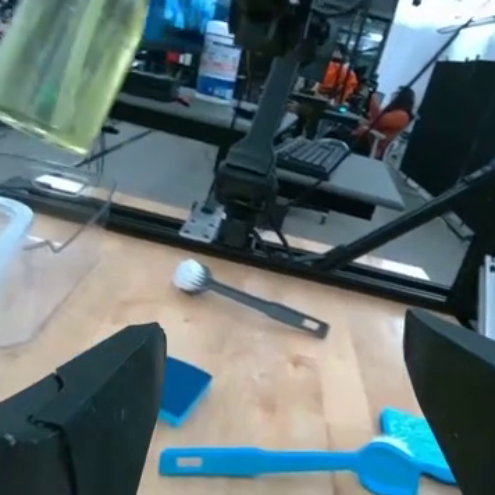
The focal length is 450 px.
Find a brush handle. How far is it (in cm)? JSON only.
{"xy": [227, 462], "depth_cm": 32.8}
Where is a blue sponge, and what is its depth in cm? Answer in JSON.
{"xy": [187, 378], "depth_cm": 40.0}
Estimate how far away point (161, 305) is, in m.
0.530
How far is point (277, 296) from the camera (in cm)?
61.5
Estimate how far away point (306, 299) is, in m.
0.625
